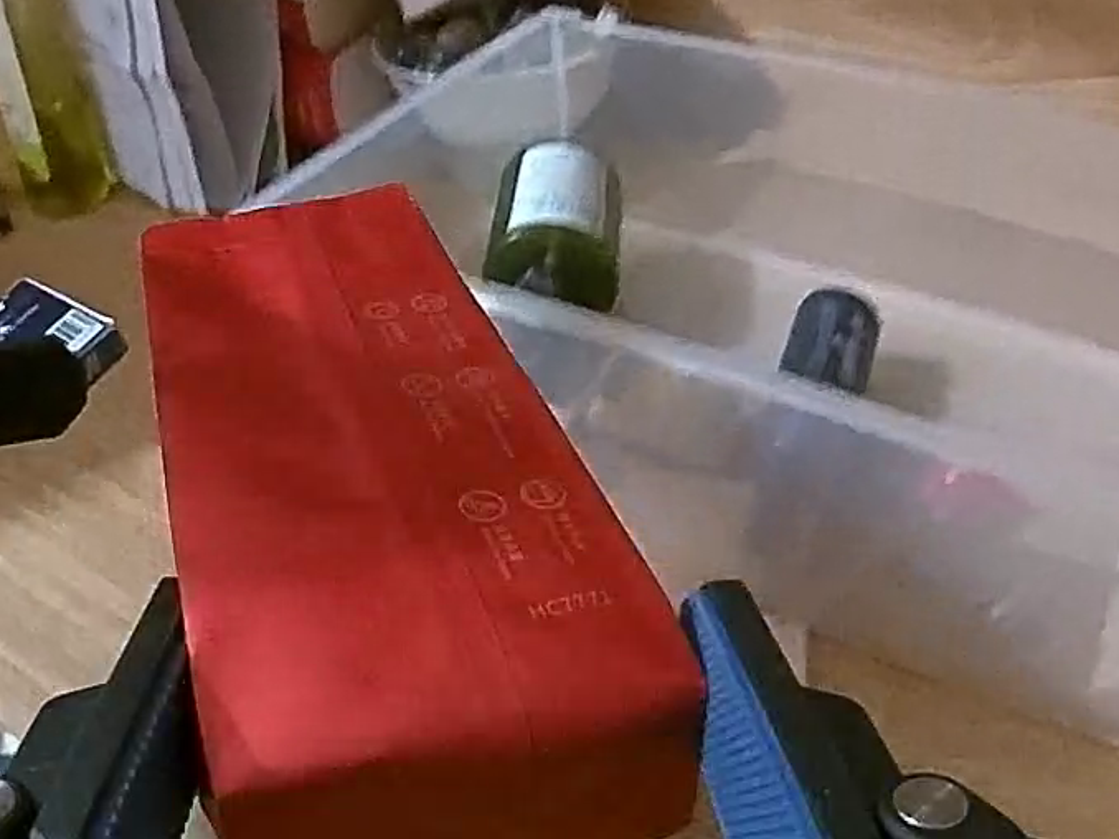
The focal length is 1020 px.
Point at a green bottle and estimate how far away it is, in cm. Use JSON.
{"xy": [558, 192], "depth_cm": 30.5}
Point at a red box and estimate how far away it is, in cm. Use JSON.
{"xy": [448, 676], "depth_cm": 10.4}
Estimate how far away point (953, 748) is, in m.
0.195
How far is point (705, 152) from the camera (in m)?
0.350
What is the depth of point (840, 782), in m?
0.078
